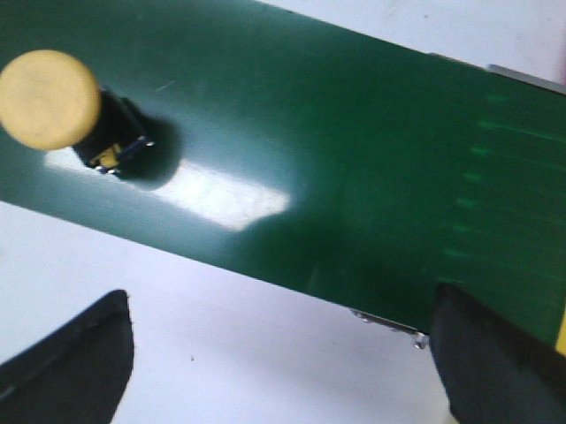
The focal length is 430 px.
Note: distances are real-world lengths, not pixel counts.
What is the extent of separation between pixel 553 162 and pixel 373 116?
0.337ft

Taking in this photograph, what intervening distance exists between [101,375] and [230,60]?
187 millimetres

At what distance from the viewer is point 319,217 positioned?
0.783 ft

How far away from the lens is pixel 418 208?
0.240 meters

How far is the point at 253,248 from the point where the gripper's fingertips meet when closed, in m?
0.122

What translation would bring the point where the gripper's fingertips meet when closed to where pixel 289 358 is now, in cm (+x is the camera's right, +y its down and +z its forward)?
(0.3, 7.5, 18.2)

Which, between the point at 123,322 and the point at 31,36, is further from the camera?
the point at 31,36

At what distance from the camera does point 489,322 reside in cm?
9.2

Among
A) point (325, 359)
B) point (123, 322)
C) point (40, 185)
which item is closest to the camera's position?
point (123, 322)

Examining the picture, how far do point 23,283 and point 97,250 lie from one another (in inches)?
2.11

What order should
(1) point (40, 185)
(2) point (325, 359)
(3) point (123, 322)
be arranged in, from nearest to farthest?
(3) point (123, 322)
(1) point (40, 185)
(2) point (325, 359)

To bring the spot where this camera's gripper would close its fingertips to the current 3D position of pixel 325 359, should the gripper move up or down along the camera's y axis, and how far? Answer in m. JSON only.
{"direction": "down", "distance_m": 0.076}

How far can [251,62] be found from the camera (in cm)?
24.1

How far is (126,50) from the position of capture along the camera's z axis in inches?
9.45

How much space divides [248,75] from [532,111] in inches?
6.25

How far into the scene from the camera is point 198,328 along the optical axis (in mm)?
299

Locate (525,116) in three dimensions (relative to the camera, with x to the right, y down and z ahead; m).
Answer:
(0.136, -0.048, 0.244)

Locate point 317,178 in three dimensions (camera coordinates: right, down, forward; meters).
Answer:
(0.021, -0.013, 0.240)

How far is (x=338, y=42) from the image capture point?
243 mm

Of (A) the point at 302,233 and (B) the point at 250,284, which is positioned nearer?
(A) the point at 302,233

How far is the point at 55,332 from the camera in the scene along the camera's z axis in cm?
9.0

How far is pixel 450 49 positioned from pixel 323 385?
25.2cm

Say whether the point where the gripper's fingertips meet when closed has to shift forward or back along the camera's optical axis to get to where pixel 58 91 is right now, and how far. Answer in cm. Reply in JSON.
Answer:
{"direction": "forward", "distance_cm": 4.7}

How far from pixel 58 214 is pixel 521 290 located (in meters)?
0.254

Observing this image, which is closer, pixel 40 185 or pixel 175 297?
pixel 40 185

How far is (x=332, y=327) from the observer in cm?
30.1

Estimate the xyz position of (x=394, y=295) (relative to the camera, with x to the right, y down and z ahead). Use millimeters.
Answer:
(62, 51, 237)
